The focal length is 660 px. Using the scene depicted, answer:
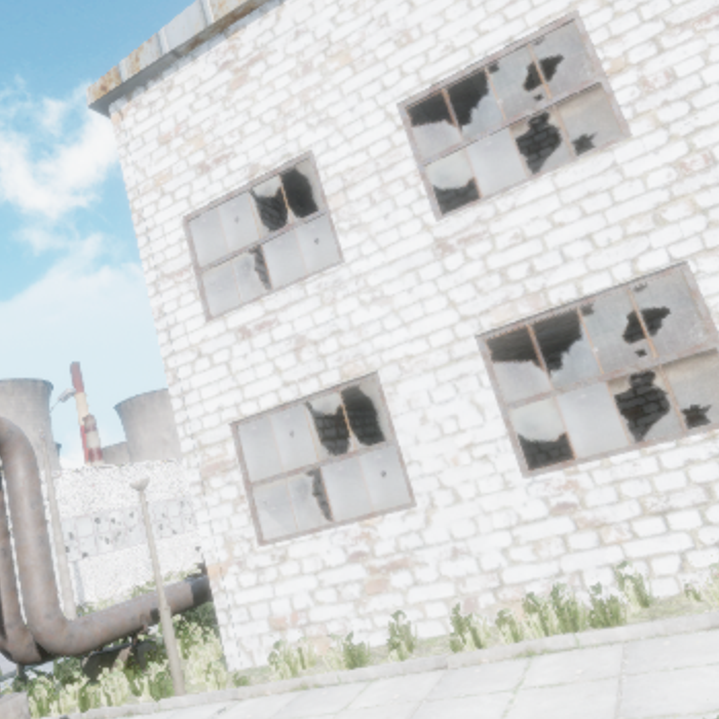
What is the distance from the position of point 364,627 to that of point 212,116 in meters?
9.22

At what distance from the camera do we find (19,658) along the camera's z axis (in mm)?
11992

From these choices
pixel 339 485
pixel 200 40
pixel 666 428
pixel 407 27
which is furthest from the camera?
pixel 339 485

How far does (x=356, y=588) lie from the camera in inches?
402

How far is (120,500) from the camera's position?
41.3m

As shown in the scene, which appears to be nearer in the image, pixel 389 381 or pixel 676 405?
pixel 389 381

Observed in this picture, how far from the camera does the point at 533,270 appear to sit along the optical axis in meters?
9.48

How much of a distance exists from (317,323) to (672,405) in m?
10.8

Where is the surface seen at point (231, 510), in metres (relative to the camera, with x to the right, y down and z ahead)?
(-2.22, 2.54, 11.20)

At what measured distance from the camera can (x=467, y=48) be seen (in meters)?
10.1

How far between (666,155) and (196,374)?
8126mm

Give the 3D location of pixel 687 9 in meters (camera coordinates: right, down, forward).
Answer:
(4.37, -4.73, 8.90)

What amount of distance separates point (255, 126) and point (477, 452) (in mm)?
6846

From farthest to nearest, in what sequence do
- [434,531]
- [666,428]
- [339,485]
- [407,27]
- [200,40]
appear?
[339,485] → [666,428] → [200,40] → [407,27] → [434,531]

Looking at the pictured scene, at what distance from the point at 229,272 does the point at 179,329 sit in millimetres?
3166

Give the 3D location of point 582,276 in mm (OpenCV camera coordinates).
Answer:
(3038, -1174, 9217)

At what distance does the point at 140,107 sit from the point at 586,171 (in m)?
8.61

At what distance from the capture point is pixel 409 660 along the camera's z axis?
8226mm

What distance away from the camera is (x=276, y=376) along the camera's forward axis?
434 inches

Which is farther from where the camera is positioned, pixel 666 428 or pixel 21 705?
pixel 666 428

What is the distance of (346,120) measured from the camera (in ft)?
35.5

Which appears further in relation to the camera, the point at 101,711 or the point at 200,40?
the point at 200,40

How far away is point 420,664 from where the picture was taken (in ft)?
26.7
